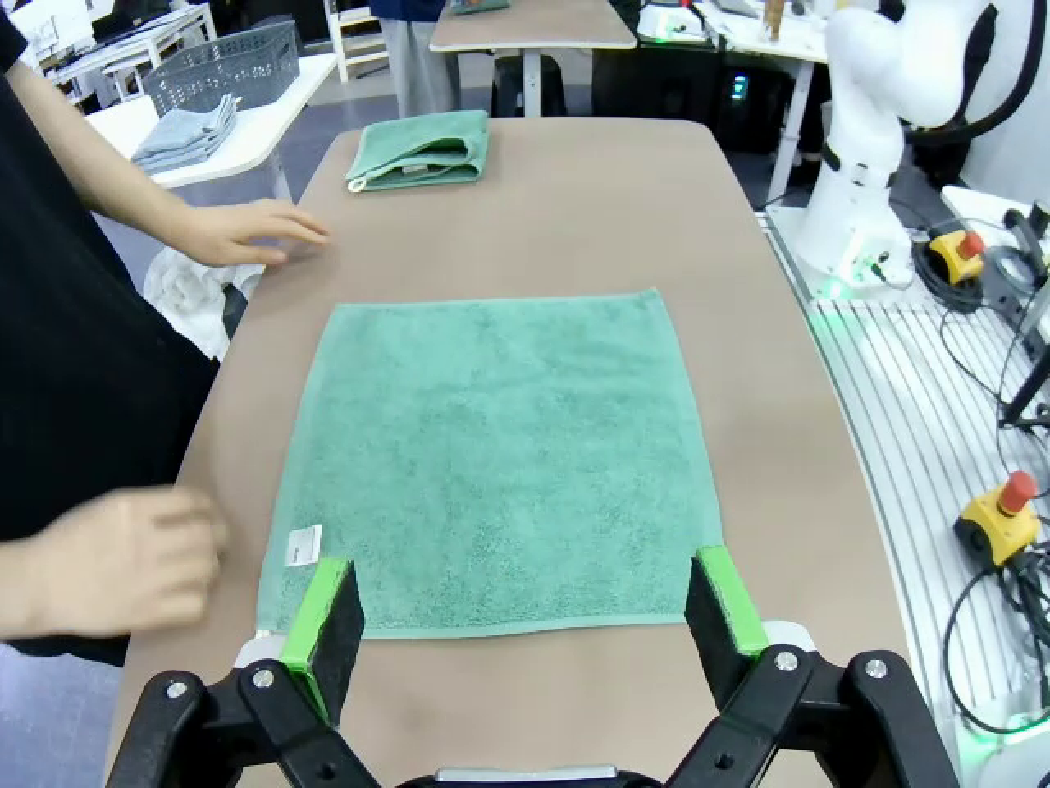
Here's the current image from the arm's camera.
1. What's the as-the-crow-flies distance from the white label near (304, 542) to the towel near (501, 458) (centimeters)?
16.9 cm
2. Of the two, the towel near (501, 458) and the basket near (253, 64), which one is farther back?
The basket
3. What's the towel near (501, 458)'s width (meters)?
0.350 m
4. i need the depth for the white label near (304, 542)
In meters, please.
0.429 m
